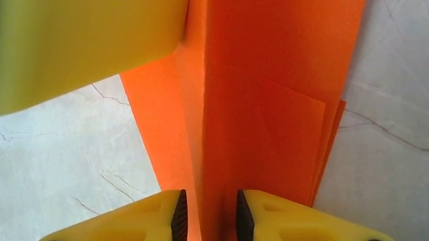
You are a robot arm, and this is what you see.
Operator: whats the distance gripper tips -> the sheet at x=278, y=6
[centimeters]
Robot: 5.8 cm, roughly.
